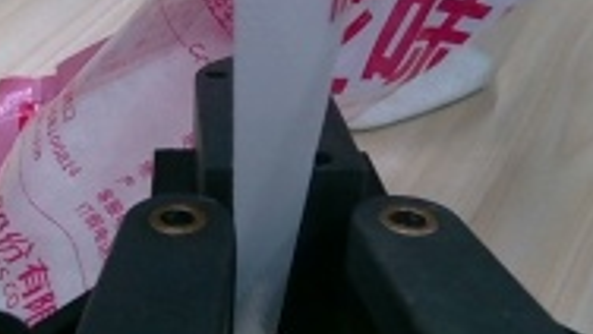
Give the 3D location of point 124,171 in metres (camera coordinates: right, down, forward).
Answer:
(-0.038, 0.001, 0.148)

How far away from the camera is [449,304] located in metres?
0.066

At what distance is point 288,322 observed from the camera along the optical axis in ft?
0.297

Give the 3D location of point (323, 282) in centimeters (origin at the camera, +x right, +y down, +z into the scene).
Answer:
(0.3, 1.4, 8.8)

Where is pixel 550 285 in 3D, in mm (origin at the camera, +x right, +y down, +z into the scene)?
(73, 34, 215)

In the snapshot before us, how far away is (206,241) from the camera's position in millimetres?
73

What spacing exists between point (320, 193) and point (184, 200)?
0.053 feet

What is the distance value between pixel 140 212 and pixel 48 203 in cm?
8.4

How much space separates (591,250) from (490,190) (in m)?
0.034

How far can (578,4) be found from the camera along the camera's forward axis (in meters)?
0.287

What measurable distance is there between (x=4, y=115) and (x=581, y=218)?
0.185 metres

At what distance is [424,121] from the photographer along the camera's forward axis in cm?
24.1

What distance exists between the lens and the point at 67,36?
23.4 cm

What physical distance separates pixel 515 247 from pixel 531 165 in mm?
33

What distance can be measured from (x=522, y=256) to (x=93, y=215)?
5.19 inches

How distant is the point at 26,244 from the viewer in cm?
15.4

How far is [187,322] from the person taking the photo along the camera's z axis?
61mm

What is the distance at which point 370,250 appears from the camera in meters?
0.074
